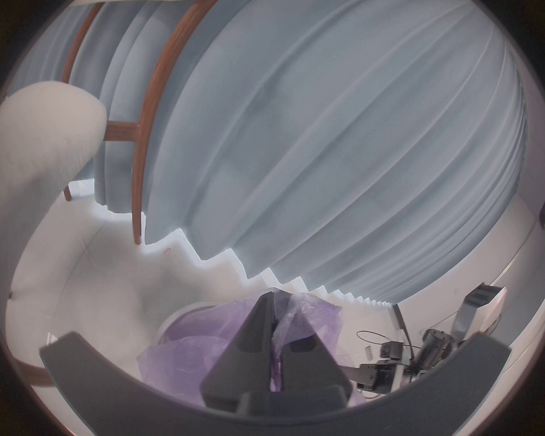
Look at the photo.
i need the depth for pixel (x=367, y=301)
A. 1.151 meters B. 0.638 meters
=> A
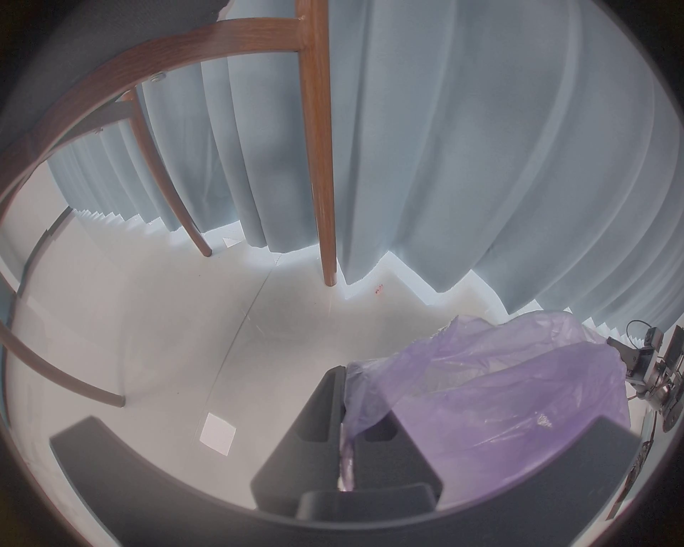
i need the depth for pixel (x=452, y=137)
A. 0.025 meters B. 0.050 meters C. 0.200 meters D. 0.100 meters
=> C
